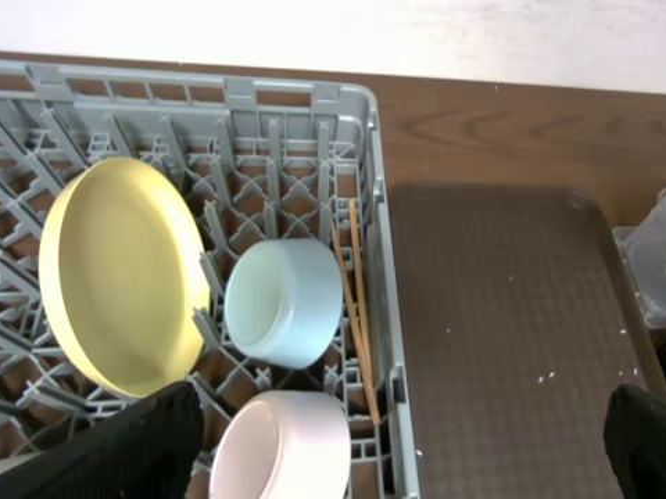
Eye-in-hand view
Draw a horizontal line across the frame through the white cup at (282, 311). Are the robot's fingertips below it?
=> Yes
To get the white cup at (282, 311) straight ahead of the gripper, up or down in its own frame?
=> Down
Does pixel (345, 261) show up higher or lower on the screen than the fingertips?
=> Higher
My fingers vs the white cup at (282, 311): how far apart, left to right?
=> Left 9.2 centimetres
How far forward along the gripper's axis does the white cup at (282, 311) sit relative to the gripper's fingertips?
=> Approx. 22.7 centimetres
